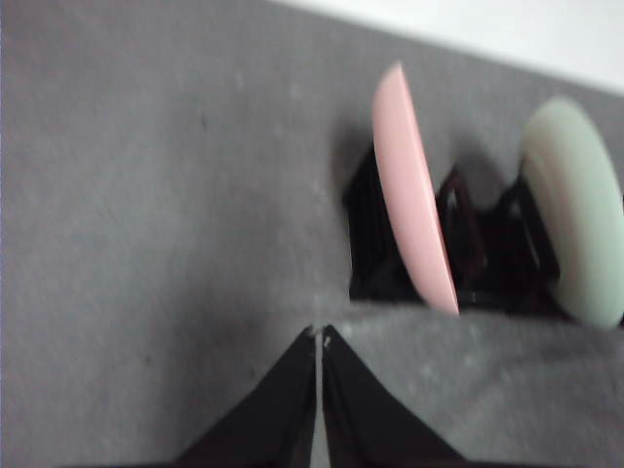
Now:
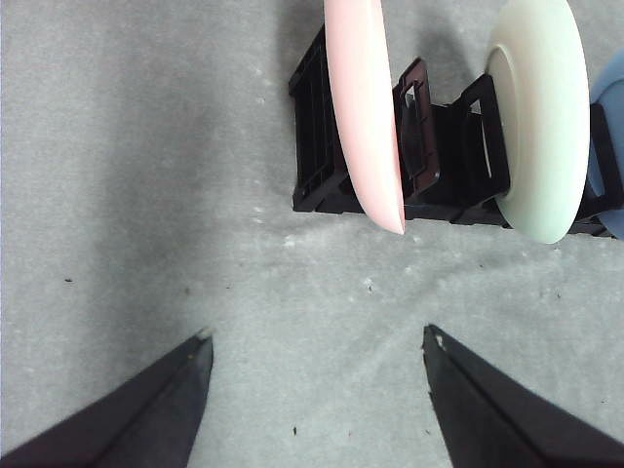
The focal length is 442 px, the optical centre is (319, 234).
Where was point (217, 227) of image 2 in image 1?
[280, 316]
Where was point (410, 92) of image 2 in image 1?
[451, 197]
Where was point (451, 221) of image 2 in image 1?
[507, 313]
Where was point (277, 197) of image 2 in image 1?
[334, 288]
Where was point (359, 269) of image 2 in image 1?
[417, 358]
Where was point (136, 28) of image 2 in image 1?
[217, 160]
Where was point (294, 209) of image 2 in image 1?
[351, 298]
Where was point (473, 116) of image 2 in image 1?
[512, 214]
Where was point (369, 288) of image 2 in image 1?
[428, 377]
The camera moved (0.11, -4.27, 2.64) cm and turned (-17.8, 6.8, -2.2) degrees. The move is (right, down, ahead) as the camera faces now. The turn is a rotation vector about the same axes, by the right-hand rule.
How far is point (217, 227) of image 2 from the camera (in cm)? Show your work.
Match in image 1: (280, 316)
Lens distortion: small
Without the rotation = (280, 316) rotated by (17.8, -6.8, 2.2) degrees = (226, 175)
Parallax in y = 175 - 227 = -52 px
Pixels from centre = 175 - 234 = -59 px
Depth = (focal length * move down - pixels from centre * move ahead) / parallax = (442 * (-4.27) - (-59) * 2.64) / (-52) = (-1887.34 - (-155.76)) / (-52) = -1731.58 / (-52) = 33.3 cm
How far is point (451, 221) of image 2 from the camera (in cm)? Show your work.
Match in image 1: (507, 313)
Lens distortion: small
Without the rotation = (507, 313) rotated by (17.8, -6.8, 2.2) degrees = (446, 180)
Parallax in y = 180 - 221 = -41 px
Pixels from centre = 180 - 234 = -54 px
Depth = (focal length * move down - pixels from centre * move ahead) / parallax = (442 * (-4.27) - (-54) * 2.64) / (-41) = (-1887.34 - (-142.56)) / (-41) = -1744.78 / (-41) = 42.6 cm
